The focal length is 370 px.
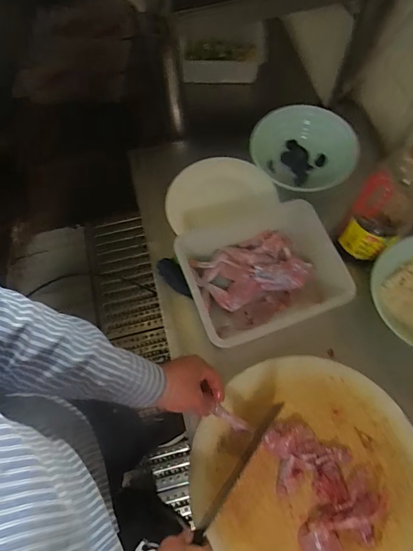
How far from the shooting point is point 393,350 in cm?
73.5

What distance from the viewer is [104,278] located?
162.0cm

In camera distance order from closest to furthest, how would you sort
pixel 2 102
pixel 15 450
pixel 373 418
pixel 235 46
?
pixel 15 450, pixel 373 418, pixel 235 46, pixel 2 102

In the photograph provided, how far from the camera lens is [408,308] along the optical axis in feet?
2.29

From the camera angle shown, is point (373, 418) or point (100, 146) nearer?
point (373, 418)

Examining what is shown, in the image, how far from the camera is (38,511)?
0.29 metres

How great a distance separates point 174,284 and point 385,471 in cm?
48.8

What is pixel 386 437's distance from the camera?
0.60 metres

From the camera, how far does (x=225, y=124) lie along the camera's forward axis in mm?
1370

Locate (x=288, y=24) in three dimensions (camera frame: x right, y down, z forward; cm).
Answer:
(23.5, -72.0, 106.4)

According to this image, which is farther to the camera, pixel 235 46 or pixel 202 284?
pixel 235 46

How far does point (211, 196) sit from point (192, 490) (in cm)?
57.5

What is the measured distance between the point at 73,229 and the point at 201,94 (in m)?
0.85

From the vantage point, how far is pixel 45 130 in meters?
1.66

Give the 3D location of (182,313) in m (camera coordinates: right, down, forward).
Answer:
(-0.049, 0.078, 0.760)

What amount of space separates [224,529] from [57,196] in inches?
60.66

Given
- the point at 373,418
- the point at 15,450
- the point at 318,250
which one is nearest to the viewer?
the point at 15,450

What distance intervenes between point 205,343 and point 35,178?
132.6 cm

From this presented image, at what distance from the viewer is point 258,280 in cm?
72.6

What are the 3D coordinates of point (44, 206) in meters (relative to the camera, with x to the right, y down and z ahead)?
(-0.746, -0.316, 1.711)

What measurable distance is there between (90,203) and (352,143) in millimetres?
1280

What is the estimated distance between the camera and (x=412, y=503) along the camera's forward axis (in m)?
0.57

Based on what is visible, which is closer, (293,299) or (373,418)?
(373,418)
